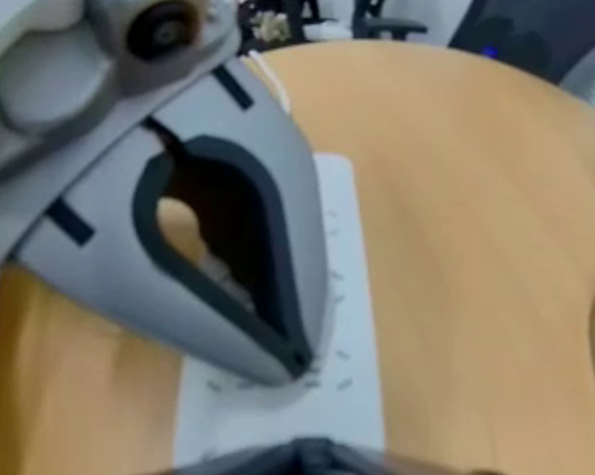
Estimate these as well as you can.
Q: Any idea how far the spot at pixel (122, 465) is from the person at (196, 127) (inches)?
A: Not in view
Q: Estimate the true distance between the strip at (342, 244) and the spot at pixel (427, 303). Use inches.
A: 2.5
